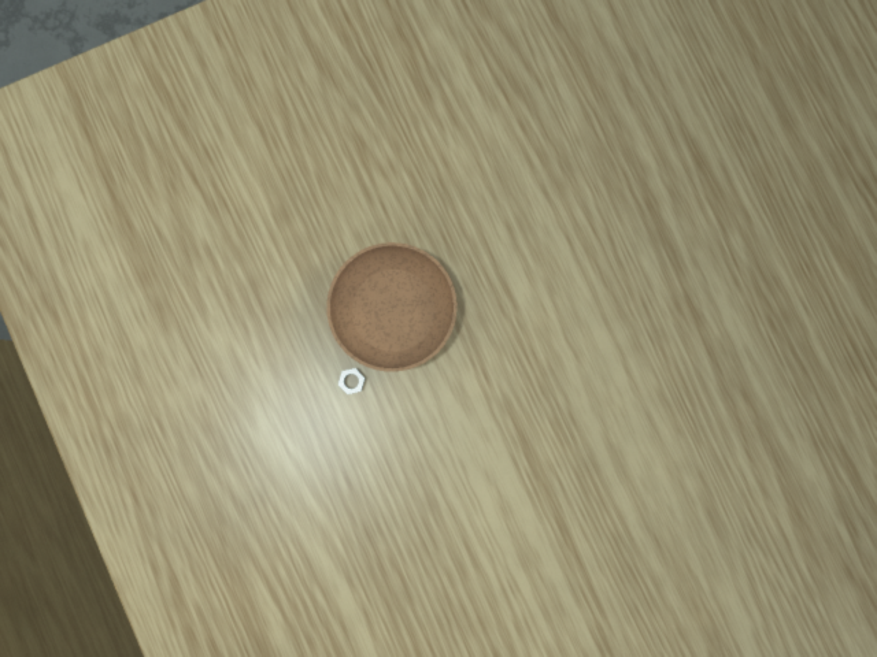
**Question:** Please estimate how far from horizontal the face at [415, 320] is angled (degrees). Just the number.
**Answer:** 0

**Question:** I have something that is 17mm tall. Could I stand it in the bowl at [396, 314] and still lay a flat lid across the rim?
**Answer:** Yes

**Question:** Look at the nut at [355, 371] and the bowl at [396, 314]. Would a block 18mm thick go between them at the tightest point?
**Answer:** No

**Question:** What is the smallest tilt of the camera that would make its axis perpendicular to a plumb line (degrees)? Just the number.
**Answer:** 85

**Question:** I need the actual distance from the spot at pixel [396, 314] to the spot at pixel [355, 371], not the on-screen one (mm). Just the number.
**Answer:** 49

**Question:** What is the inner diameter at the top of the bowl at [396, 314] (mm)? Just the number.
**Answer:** 82

